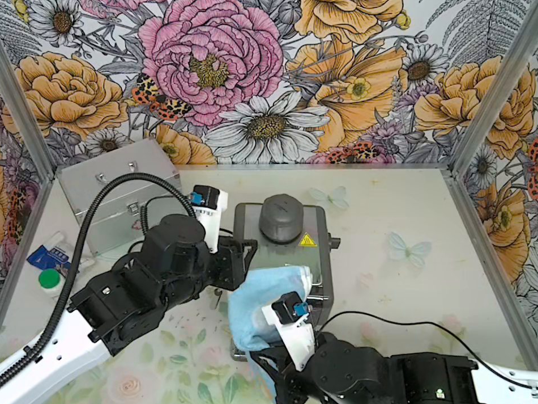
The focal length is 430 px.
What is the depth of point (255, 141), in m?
1.217
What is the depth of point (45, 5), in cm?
91.7
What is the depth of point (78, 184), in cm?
99.2
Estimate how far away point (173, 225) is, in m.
0.514
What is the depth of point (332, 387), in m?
0.443
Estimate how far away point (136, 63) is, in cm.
102.4
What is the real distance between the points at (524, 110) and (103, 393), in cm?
111.3
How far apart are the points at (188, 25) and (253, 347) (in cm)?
70.6
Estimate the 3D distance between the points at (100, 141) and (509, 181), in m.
1.073
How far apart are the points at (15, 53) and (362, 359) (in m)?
0.997
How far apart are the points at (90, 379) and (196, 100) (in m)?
0.690
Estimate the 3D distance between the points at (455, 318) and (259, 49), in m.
0.747
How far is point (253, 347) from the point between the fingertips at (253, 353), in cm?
3.8
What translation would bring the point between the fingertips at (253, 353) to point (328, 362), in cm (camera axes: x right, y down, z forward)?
7.4, -4.9, -17.6
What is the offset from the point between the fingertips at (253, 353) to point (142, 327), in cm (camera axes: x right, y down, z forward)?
-13.2, -7.8, -14.2
